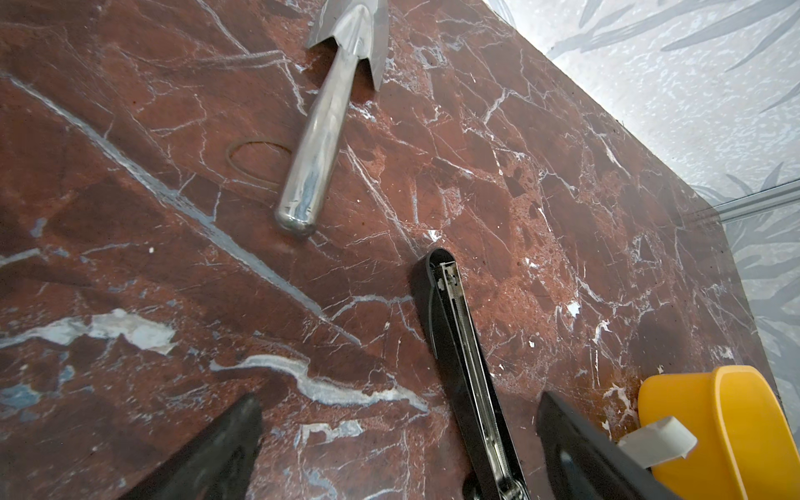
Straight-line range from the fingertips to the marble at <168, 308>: 12 cm.
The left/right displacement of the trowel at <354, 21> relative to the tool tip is 3 cm to the left.
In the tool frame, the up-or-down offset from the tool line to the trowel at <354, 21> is 14 cm up.
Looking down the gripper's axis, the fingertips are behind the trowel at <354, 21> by 21 cm.
